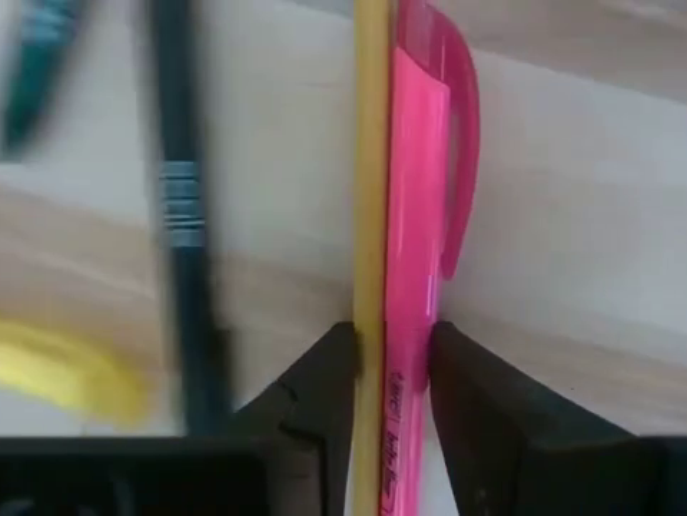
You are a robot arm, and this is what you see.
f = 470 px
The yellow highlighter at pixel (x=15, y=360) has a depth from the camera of 11cm.
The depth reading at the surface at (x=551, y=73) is 9cm.
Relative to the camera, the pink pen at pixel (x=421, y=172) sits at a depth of 9cm.
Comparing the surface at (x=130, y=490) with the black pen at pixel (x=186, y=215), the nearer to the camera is the surface at (x=130, y=490).
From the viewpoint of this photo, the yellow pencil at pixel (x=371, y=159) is 9cm away.
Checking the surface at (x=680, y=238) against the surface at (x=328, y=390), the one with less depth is the surface at (x=328, y=390).
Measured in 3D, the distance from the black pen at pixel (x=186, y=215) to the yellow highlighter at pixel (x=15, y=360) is 6cm.
